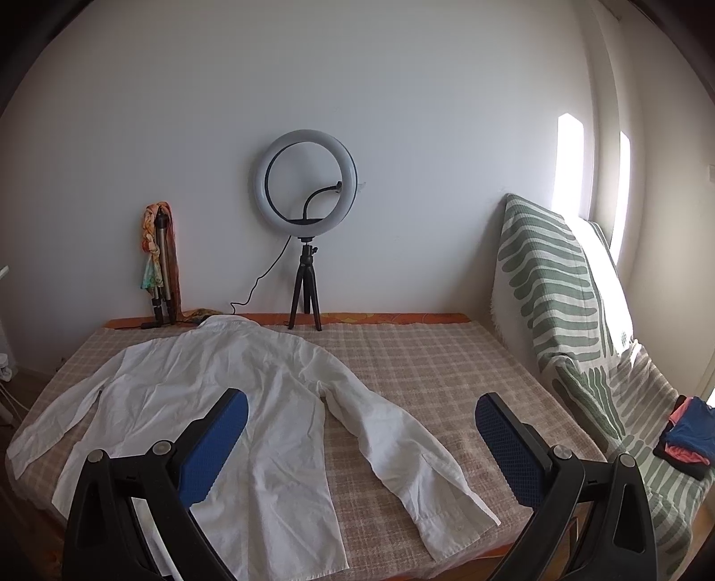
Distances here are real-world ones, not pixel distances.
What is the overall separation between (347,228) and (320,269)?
13.0cm

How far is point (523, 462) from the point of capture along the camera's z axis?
6.6cm

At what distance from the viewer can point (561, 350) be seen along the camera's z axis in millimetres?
531

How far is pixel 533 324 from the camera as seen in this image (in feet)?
2.038

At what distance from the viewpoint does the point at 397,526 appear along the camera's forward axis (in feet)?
0.813

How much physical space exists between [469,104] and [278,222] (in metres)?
0.631

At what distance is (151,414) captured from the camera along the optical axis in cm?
34.3

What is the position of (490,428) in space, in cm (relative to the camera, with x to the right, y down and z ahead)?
(5.0, 4.6, 9.2)

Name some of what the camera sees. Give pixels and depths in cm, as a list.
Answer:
- bed cover [447,366]: 56.4 cm
- shirt [279,417]: 38.6 cm
- green-patterned cushion [554,286]: 60.2 cm

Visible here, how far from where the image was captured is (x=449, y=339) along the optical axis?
677 millimetres

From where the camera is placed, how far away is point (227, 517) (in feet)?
0.744

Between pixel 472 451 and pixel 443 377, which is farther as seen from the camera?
pixel 443 377

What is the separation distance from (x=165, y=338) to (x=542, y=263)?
3.269ft

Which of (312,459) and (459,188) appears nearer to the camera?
(312,459)

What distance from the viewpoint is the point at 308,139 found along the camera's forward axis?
1.663ft

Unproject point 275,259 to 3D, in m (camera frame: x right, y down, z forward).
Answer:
(-0.222, -0.132, 0.691)

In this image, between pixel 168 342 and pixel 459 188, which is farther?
pixel 459 188

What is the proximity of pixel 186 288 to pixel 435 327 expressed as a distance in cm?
70.8
